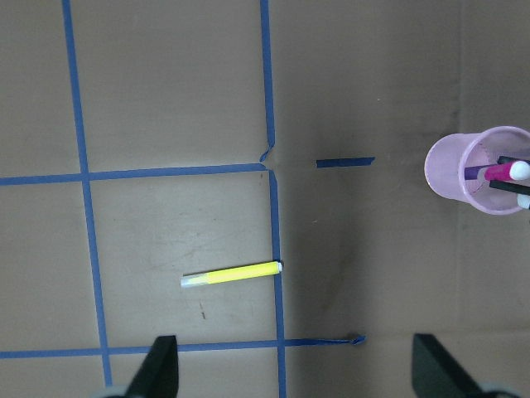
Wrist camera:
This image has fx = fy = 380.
Query: What forward advance puts the fingertips level with the pink pen located at (516, 170)?
Result: roughly 7.4 inches
Query: how to center the jaws on the pink pen located at (516, 170)? left or right, up or down, how much
Result: 8.3 inches to the right, 2.6 inches up
